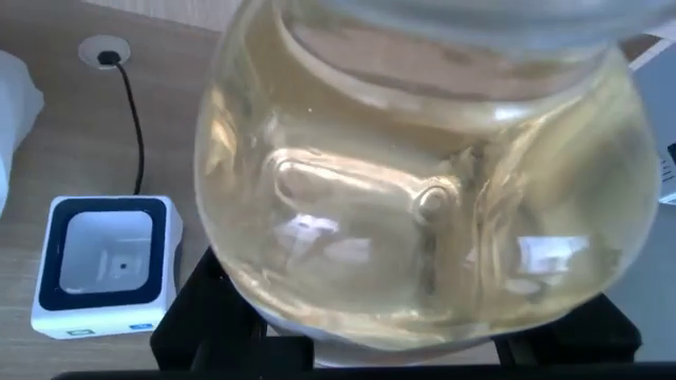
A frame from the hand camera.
Answer this for the image: the surface at (19,331) closer to the camera than the surface at (81,30)? Reply YES or NO.
YES

Please report the distance between the lens and the surface at (36,224). Use cm.
33.4 cm

I want to know how far the surface at (42,89) is from the camera. Use cm.
40.0 cm

Find the real distance, not the image one, between the surface at (163,36) and the surface at (36,224). Use cm.
28.4 cm

Depth reading at the surface at (163,36) (cm)?
46.8 cm

Are the camera and the surface at (48,94) separated by more than 60 cm? Reply YES or NO.
NO

Estimate the camera's range to the surface at (183,50). Use cm.
46.7 cm

